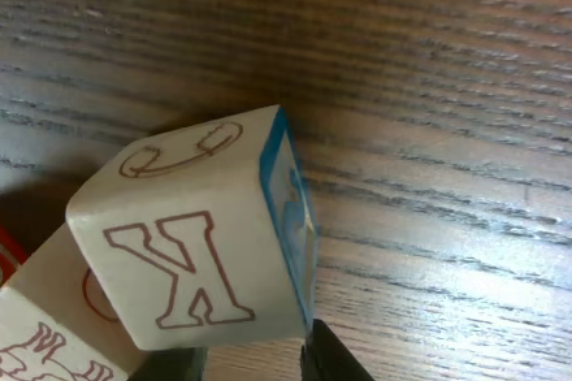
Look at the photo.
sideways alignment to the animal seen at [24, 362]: left 4 centimeters
